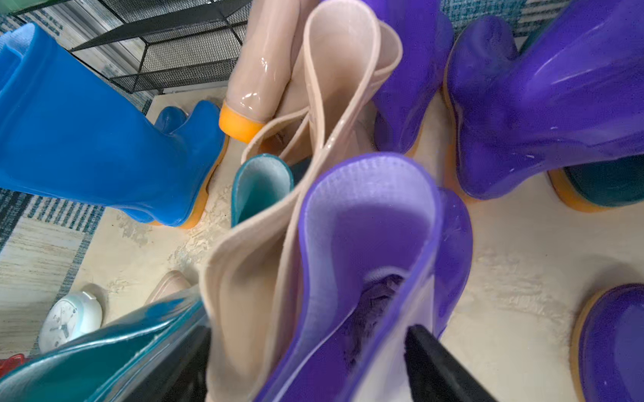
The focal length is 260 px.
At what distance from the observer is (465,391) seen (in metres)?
0.067

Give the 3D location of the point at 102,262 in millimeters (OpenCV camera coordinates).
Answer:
(-430, 112, 482)

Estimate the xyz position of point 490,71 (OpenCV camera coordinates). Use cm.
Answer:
(19.6, -14.2, 31.1)

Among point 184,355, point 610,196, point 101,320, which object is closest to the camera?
point 184,355

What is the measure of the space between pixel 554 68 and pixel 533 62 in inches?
0.69

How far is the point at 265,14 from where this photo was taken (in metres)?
0.260

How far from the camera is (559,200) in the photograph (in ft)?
1.023

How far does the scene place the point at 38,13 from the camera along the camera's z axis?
17.69 inches

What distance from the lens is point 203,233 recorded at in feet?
1.447

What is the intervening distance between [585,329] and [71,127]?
547 mm

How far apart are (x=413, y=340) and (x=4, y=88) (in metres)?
0.368

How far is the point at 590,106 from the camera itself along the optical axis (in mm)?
175

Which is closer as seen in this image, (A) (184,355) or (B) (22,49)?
(A) (184,355)

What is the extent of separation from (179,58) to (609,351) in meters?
0.764

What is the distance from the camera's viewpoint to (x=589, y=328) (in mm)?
248

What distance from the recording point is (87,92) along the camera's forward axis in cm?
27.8

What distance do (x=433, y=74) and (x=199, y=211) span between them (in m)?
0.414

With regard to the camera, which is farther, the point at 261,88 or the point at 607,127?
the point at 261,88

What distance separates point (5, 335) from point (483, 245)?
0.790 metres

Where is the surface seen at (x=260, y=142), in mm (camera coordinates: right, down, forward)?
(-46, -41, 190)

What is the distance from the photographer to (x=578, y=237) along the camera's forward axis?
295 millimetres

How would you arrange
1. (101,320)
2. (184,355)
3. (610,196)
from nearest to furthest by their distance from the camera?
(184,355) < (610,196) < (101,320)

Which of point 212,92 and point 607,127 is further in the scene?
point 212,92
